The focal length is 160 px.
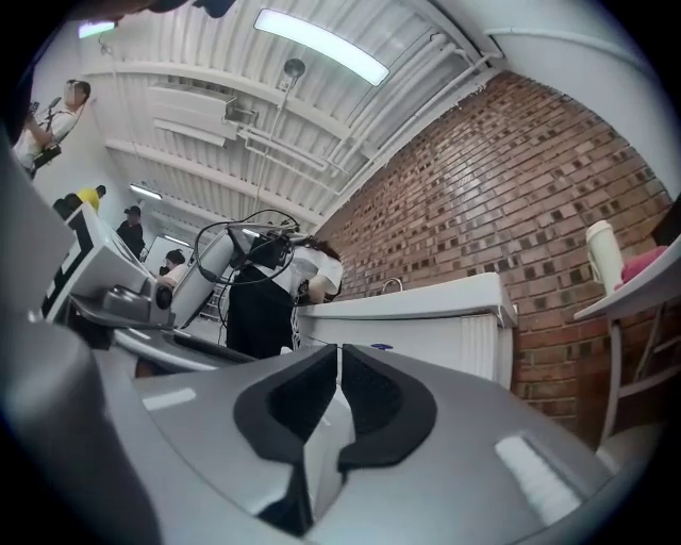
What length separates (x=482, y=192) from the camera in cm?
60.9

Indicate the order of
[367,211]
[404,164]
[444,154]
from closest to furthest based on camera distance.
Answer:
[444,154]
[404,164]
[367,211]

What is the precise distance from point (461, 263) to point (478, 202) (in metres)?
0.33

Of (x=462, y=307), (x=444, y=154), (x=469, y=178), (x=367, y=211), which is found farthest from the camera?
(x=367, y=211)

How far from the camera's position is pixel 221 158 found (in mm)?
2055

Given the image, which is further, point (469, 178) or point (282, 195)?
point (282, 195)

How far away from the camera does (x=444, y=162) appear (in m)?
0.86

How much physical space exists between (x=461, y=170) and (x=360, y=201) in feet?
3.82

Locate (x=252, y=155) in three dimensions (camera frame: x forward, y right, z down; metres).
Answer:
(2.048, -1.401, -1.790)

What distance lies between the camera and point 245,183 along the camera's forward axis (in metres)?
2.54

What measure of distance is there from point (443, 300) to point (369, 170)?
1921mm

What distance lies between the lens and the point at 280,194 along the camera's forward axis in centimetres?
281.4

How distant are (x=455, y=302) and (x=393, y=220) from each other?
1075mm

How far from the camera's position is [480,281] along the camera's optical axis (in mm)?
185

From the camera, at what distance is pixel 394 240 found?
110.4 cm

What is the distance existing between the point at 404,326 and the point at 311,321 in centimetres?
49.3

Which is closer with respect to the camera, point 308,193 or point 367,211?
point 367,211

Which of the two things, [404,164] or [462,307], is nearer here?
[462,307]

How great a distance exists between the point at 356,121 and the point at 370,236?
4.088 ft

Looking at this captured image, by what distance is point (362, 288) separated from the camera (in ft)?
4.11

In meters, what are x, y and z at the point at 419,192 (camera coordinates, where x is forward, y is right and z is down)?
(1.006, 0.555, -0.541)

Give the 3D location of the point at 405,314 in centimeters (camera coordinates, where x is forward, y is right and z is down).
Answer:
(28.2, 12.1, 8.6)

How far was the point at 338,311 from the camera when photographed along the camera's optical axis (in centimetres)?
48.0
